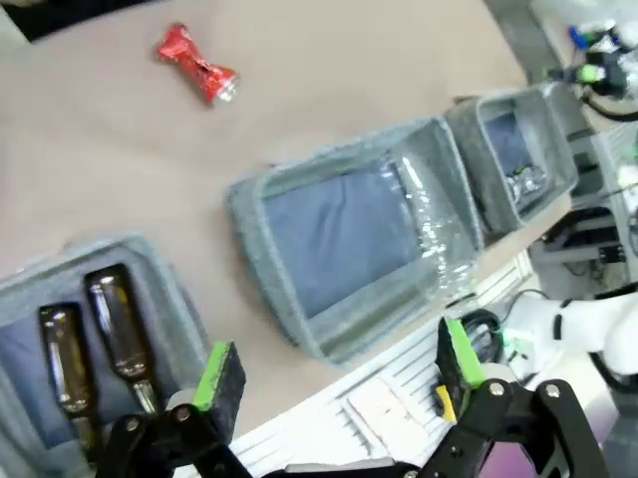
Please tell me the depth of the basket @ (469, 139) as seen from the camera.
53.1 centimetres
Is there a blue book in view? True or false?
false
